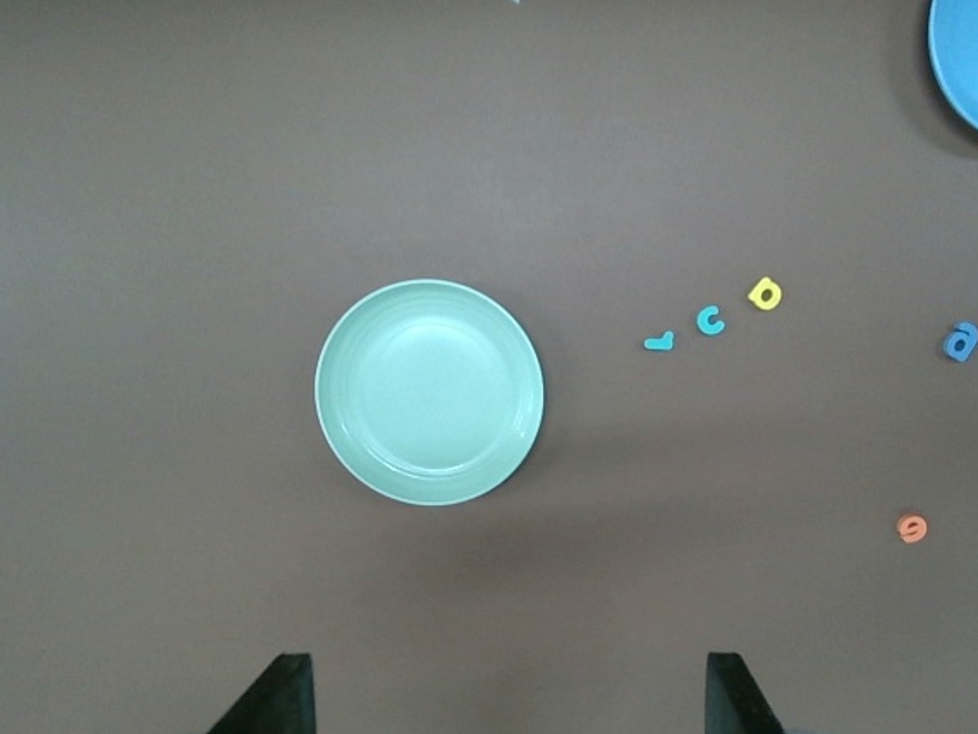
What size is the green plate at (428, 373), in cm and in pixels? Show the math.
Real size: about 19.8 cm
Opposite edges: (315, 392), (542, 392)
Size in pixels = 542 - 315 = 227 px
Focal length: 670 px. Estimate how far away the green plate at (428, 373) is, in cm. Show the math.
Distance = focal length * real size / size in pixels = 670 * 19.8 / 227 = 58.4 cm
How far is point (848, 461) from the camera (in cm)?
62.1
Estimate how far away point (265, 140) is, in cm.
56.3
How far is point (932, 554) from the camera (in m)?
0.64
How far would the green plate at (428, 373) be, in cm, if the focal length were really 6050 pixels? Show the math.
Distance = focal length * real size / size in pixels = 6050 * 19.8 / 227 = 527.7 cm
